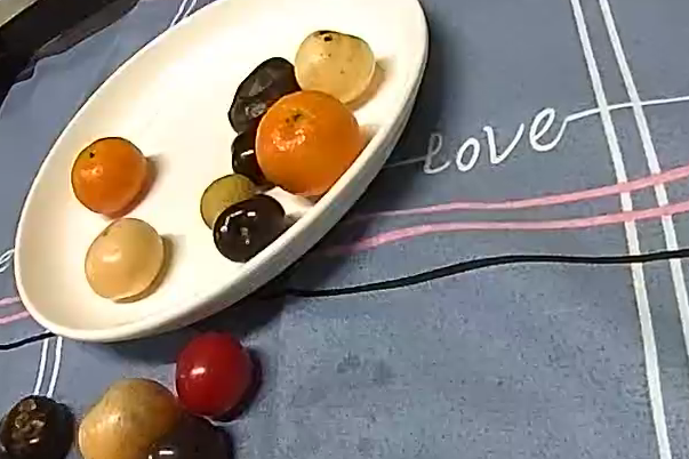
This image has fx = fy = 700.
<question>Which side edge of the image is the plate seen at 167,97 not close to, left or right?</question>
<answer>right</answer>
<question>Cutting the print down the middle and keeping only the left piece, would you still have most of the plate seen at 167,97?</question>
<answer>yes</answer>
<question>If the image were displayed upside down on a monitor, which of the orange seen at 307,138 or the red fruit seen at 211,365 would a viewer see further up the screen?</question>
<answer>the red fruit</answer>
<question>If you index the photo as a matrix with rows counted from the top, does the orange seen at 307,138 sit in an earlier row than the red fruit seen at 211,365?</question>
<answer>yes</answer>
